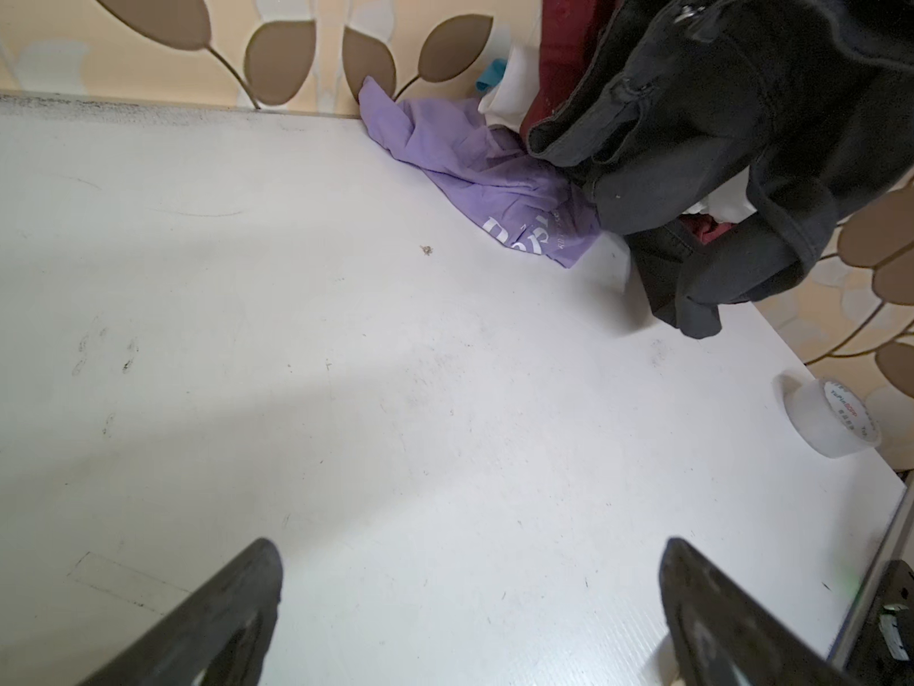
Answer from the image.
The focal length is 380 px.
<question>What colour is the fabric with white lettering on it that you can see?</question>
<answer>Purple</answer>
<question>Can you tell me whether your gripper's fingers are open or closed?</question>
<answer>The two fingers are open, with a wide gap between them.</answer>
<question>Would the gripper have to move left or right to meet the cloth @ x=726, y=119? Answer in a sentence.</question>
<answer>For the cloth @ x=726, y=119, it's right.</answer>
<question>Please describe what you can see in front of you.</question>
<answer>I see a mostly bare, scuffed tabletop against a wall with leaf-patterned wallpaper. A heap of clothes or fabric lies at the back towards the right, and a roll of tape sits near the right edge. My two gripper fingers show at the bottom of the view.</answer>
